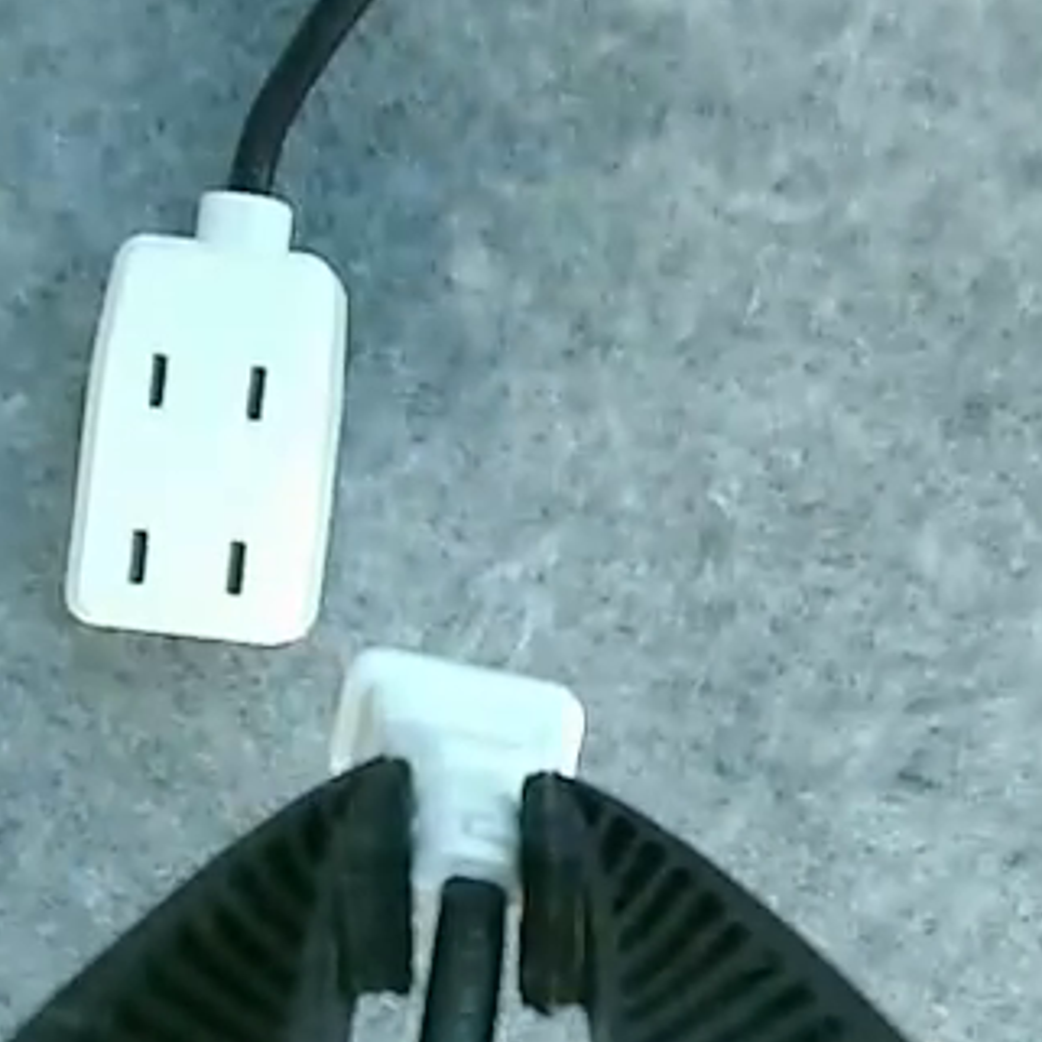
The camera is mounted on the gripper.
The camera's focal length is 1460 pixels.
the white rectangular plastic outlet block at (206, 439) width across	3.2 centimetres
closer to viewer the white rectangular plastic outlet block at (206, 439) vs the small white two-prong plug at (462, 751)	the small white two-prong plug
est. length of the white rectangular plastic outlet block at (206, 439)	5.7 centimetres
